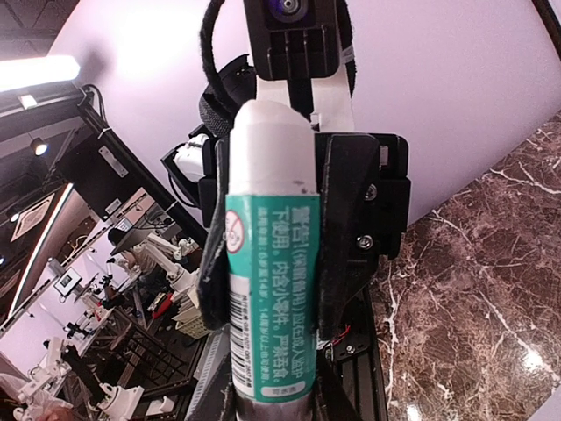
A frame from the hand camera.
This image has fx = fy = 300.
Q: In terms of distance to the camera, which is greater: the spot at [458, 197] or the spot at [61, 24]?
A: the spot at [61, 24]
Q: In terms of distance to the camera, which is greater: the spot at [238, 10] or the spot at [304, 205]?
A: the spot at [238, 10]
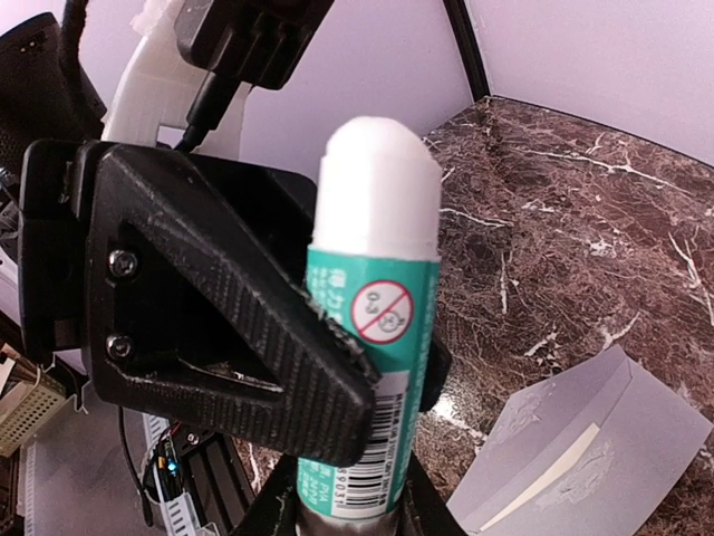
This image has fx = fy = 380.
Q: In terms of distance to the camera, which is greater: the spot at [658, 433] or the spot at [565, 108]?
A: the spot at [565, 108]
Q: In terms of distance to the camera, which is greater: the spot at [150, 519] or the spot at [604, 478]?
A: the spot at [150, 519]
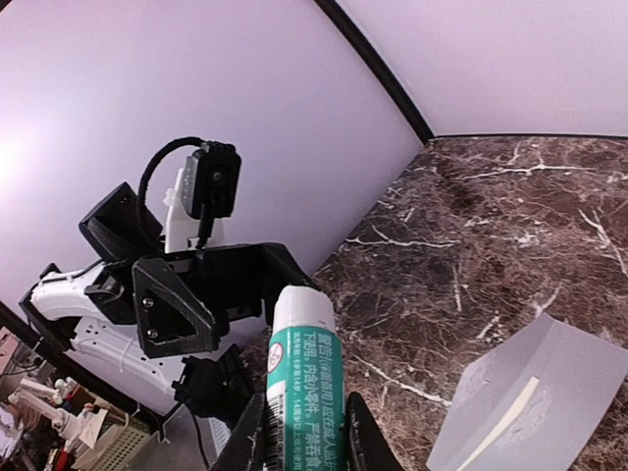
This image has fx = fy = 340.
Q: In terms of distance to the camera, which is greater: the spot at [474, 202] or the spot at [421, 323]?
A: the spot at [474, 202]
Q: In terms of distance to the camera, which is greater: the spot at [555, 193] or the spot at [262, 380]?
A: the spot at [262, 380]
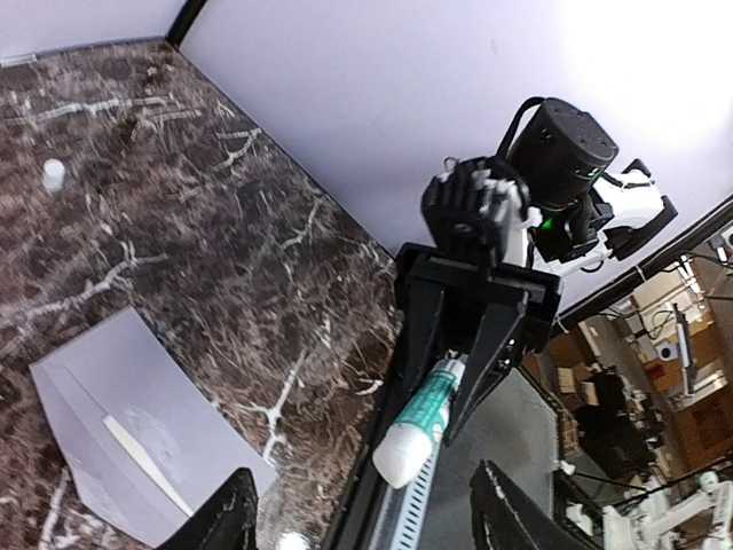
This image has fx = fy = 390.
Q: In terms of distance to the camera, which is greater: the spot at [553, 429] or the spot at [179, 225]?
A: the spot at [553, 429]
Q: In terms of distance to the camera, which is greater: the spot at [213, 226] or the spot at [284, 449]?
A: the spot at [213, 226]
